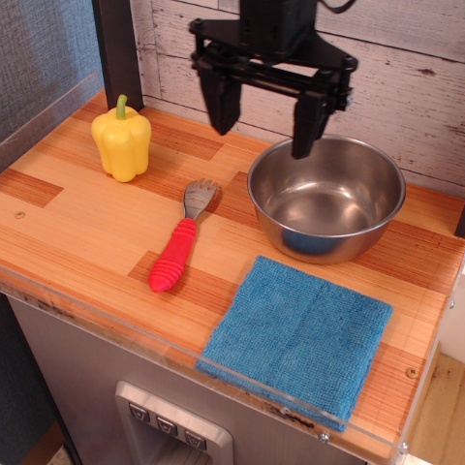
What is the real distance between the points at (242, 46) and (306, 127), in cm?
5.8
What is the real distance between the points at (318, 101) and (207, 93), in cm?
7.4
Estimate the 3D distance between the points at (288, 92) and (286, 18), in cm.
4.8
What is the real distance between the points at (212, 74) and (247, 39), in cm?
3.5
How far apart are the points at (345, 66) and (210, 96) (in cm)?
8.8
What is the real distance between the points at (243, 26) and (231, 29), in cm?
2.5
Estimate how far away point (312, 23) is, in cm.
34.3
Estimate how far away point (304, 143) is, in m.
0.352
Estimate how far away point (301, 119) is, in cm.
33.9
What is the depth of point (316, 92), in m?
0.324
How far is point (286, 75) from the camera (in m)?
0.341
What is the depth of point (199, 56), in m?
0.357
